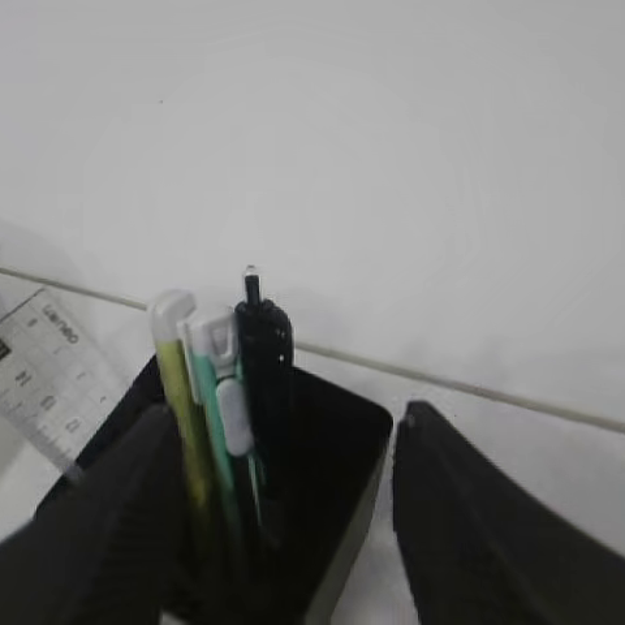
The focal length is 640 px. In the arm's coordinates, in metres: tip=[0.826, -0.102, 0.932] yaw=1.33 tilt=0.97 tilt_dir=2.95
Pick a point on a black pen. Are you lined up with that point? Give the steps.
Black pen: pixel (266, 352)
Going straight down, the gripper lands at: (296, 513)
Offset right in the picture ≈ -0.007 m
Offset up in the picture ≈ 0.037 m
Picture right, in the arm's axes = (cos(yaw), sin(yaw)) = (cos(1.33), sin(1.33)) = (0.238, 0.971)
Picture up, in the arm's axes = (-sin(yaw), cos(yaw)) = (-0.971, 0.238)
Move = offset right × picture right + offset up × picture up = -0.007 × (0.238, 0.971) + 0.037 × (-0.971, 0.238) = (-0.038, 0.002) m
New position = tip + move = (0.826, -0.102) + (-0.038, 0.002) = (0.788, -0.100) m
Length of the move = √((-0.038)² + 0.002²) = 0.038 m
Lined up (within 0.02 m)? 0.038 ≥ 0.02, so no
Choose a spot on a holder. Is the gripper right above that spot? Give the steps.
Holder: pixel (328, 520)
Going straight down, the gripper lands at: (296, 513)
Offset right in the picture ≈ 0.009 m
Offset up in the picture ≈ -0.003 m
Picture right, in the arm's axes = (cos(yaw), sin(yaw)) = (cos(1.33), sin(1.33)) = (0.238, 0.971)
Picture up, in the arm's axes = (-sin(yaw), cos(yaw)) = (-0.971, 0.238)
Move = offset right × picture right + offset up × picture up = 0.009 × (0.238, 0.971) + (-0.003) × (-0.971, 0.238) = (0.005, 0.008) m
New position = tip + move = (0.826, -0.102) + (0.005, 0.008) = (0.831, -0.094) m
Length of the move = √(0.005² + 0.008²) = 0.009 m
Lined up (within 0.02 m)? 0.009 < 0.02, so yes
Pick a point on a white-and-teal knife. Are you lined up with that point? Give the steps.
White-and-teal knife: pixel (219, 389)
Going straight down, the gripper lands at: (296, 513)
Offset right in the picture ≈ -0.021 m
Offset up in the picture ≈ 0.030 m
Picture right, in the arm's axes = (cos(yaw), sin(yaw)) = (cos(1.33), sin(1.33)) = (0.238, 0.971)
Picture up, in the arm's axes = (-sin(yaw), cos(yaw)) = (-0.971, 0.238)
Move = offset right × picture right + offset up × picture up = -0.021 × (0.238, 0.971) + 0.030 × (-0.971, 0.238) = (-0.034, -0.013) m
New position = tip + move = (0.826, -0.102) + (-0.034, -0.013) = (0.792, -0.115) m
Length of the move = √((-0.034)² + (-0.013)²) = 0.036 m
Lined up (within 0.02 m)? 0.036 ≥ 0.02, so no
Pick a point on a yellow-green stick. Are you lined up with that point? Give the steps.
Yellow-green stick: pixel (176, 389)
Going straight down, the gripper lands at: (296, 513)
Offset right in the picture ≈ -0.035 m
Offset up in the picture ≈ 0.033 m
Picture right, in the arm's axes = (cos(yaw), sin(yaw)) = (cos(1.33), sin(1.33)) = (0.238, 0.971)
Picture up, in the arm's axes = (-sin(yaw), cos(yaw)) = (-0.971, 0.238)
Move = offset right × picture right + offset up × picture up = -0.035 × (0.238, 0.971) + 0.033 × (-0.971, 0.238) = (-0.040, -0.026) m
New position = tip + move = (0.826, -0.102) + (-0.040, -0.026) = (0.786, -0.128) m
Length of the move = √((-0.040)² + (-0.026)²) = 0.048 m
Lined up (within 0.02 m)? 0.048 ≥ 0.02, so no
